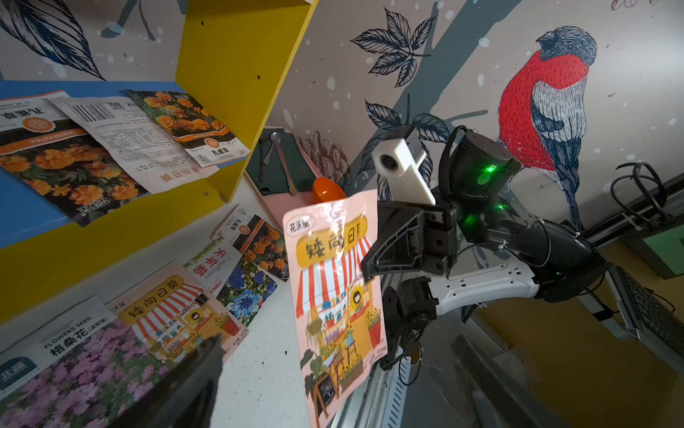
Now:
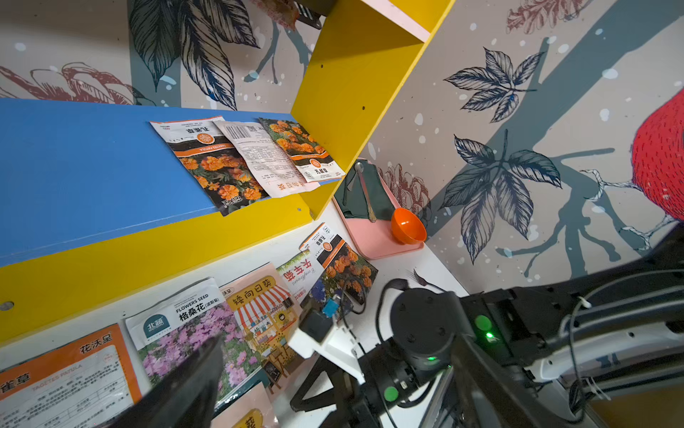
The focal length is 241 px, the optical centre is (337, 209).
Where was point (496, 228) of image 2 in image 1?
hidden
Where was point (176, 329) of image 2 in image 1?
[48, 367]
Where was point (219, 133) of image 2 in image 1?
[61, 115]
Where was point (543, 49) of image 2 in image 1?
[434, 13]
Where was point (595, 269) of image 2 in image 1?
hidden
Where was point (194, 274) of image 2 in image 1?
[66, 297]
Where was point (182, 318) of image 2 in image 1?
[55, 352]
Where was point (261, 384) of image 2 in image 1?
hidden
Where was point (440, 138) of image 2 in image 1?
[352, 103]
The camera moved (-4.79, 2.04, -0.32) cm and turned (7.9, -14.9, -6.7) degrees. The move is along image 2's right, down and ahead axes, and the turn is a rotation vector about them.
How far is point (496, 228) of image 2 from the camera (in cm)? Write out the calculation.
Same point in image 1: hidden, so can't triangulate
Depth by eye ≈ 70.5 cm
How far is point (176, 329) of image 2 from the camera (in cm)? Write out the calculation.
Same point in image 1: (48, 367)
Lens distortion: small, but non-square pixels can throw off triangulation
Depth by eye ≈ 32.3 cm
